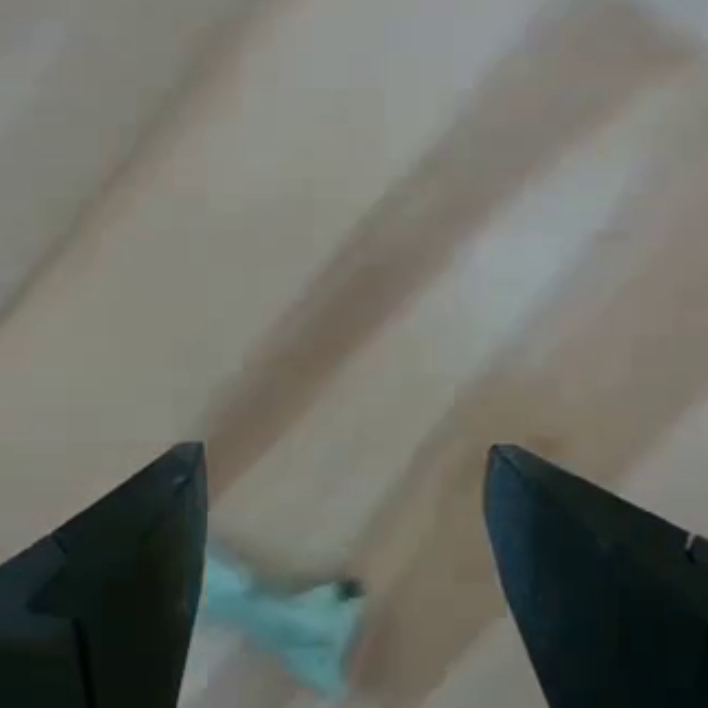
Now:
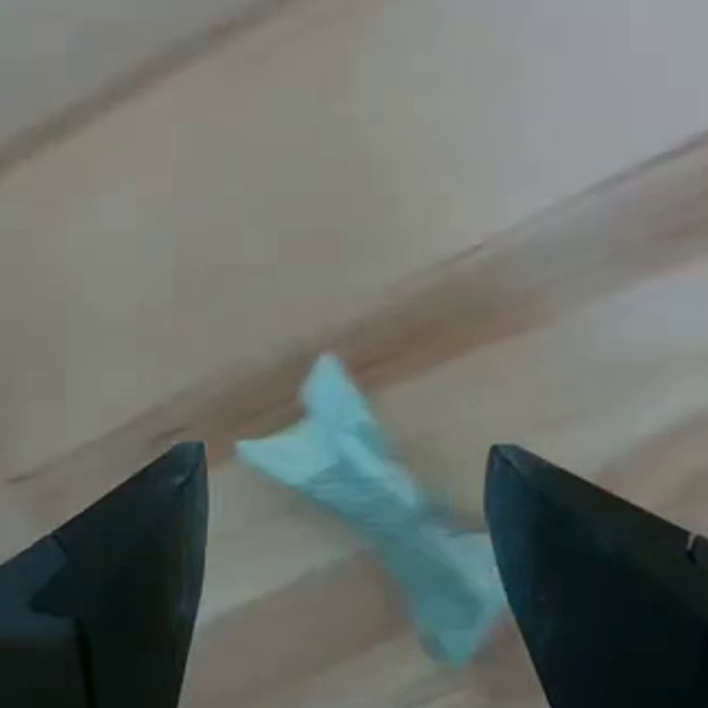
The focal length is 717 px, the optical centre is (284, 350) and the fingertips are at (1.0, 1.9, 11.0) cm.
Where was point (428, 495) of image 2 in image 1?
[257, 577]
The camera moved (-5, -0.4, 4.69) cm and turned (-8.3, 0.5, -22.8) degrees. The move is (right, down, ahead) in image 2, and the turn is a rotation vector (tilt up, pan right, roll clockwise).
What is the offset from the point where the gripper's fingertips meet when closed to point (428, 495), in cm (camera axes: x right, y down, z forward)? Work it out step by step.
Same point in image 1: (257, 577)
Lens distortion: small
With the camera's turn undone = (257, 577) rotated by (8.3, -0.5, 22.8) degrees = (189, 442)
Parallax in x = 189 - 428 = -239 px
Pixels from centre = 189 - 284 = -95 px
Depth = (focal length * move right - pixels from centre * move ahead) / parallax = (717 * (-5) - (-95) * 4.69) / (-239) = (-3585 - (-445.55)) / (-239) = -3139.45 / (-239) = 13.1 cm
Right of the camera = (x - centre x) * depth / focal length = (428 - 284) * 13.1 / 717 = 2.6 cm
Down from the camera = (y - centre y) * depth / focal length = (495 - 350) * 13.1 / 717 = 2.6 cm
From the fingertips = (right, down, depth) - fingertips = (2.6, 2.6, 13.1) - (1.0, 1.9, 11.0) = (1.6, 0.7, 2.1) cm
Would closing now pinch that exact spot? no
